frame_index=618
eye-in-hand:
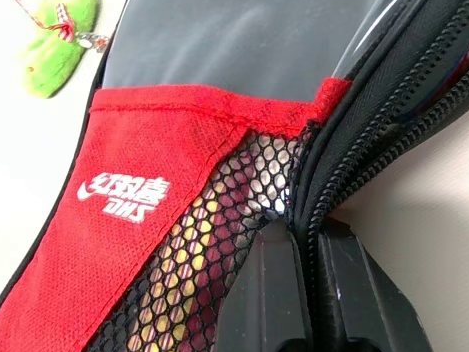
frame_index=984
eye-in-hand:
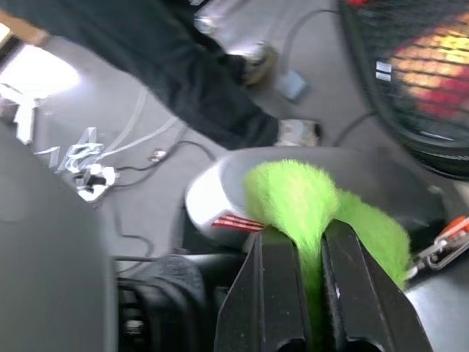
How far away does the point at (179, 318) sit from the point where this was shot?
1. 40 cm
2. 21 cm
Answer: 2.
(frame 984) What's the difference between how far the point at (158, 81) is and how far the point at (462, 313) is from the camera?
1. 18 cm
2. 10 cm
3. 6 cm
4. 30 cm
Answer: 1.
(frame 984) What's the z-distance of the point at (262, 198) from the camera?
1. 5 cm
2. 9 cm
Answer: 2.
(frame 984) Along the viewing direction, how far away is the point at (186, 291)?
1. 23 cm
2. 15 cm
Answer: 1.
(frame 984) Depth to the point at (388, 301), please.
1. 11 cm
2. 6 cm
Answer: 2.
